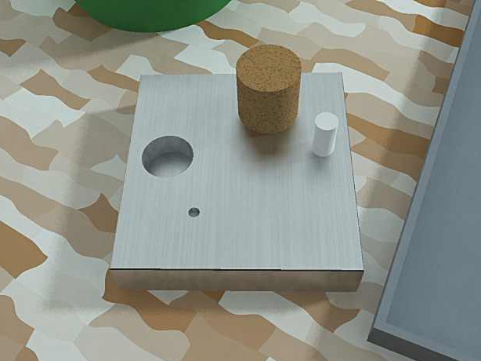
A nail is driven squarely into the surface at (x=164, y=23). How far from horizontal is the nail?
Around 19°

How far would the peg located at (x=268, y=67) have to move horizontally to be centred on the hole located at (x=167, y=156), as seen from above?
Around 5.5 centimetres

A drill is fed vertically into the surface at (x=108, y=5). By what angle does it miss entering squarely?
Around 77°

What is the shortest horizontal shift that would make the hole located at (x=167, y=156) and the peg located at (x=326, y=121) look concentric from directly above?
Around 7.3 centimetres

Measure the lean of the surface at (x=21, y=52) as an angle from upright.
Around 90°

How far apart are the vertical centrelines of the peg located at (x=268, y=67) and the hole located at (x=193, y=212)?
Around 6.8 centimetres

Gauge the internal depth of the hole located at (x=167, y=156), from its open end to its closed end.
Around 1.3 centimetres

